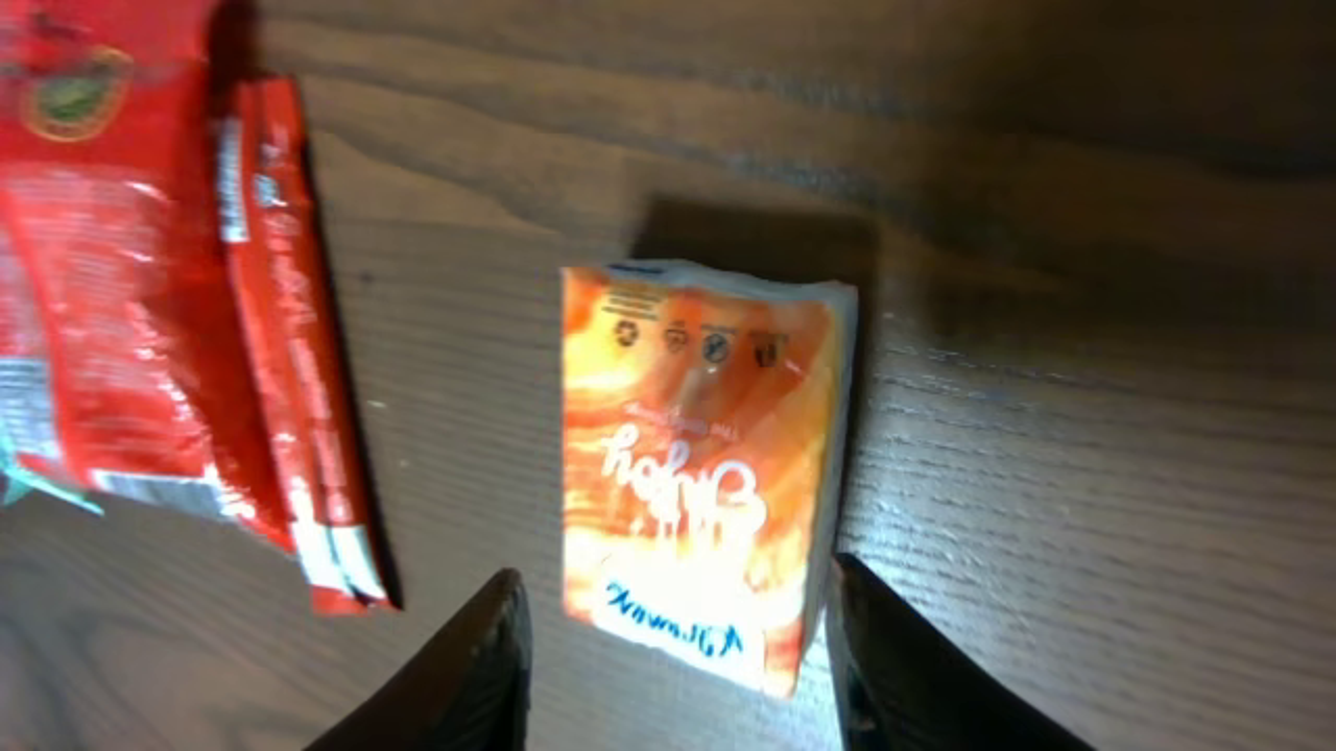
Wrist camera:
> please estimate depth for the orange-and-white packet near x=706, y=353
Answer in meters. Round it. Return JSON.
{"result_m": 0.11}
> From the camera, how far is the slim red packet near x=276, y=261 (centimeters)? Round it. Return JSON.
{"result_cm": 18}
